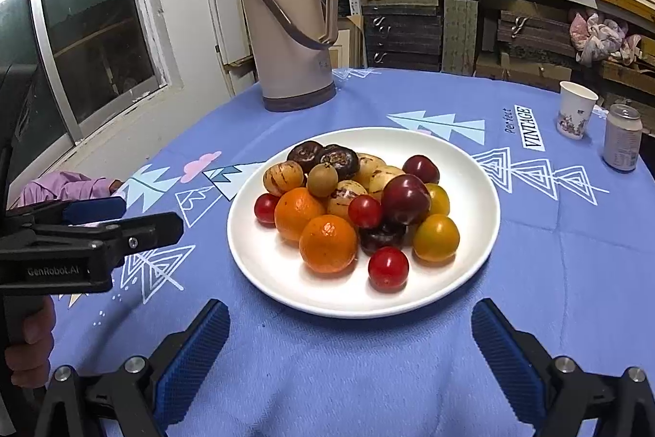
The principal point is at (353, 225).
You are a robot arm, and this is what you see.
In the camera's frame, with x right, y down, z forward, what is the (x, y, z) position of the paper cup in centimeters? 36.4, -18.9, 34.1
